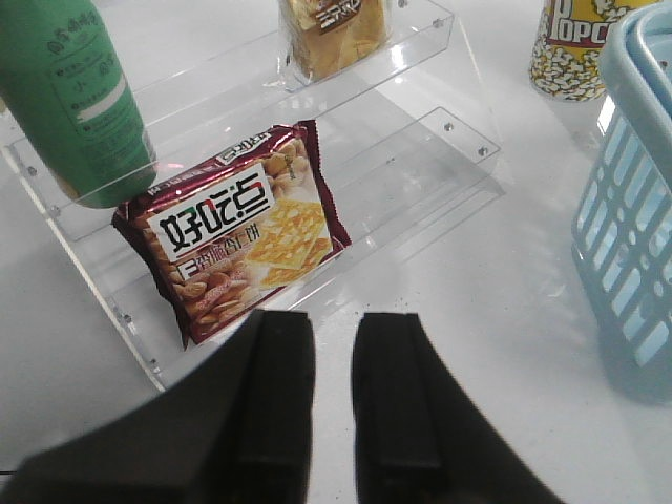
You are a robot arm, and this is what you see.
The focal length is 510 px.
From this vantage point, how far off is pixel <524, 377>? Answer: around 37.0 cm
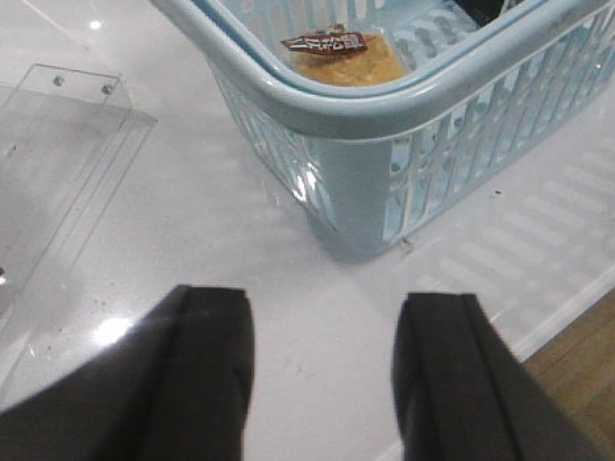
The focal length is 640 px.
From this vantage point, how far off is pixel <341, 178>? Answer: around 33.3 cm
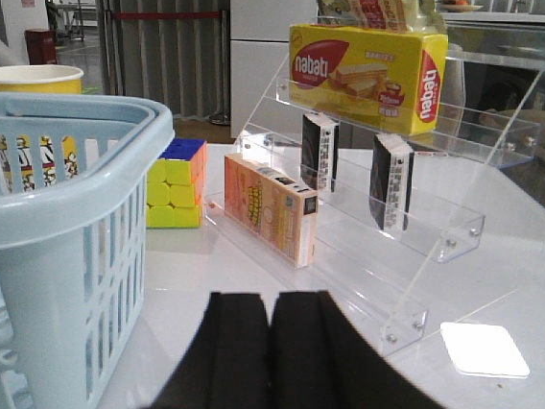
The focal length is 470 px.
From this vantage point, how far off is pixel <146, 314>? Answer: around 42.9 cm
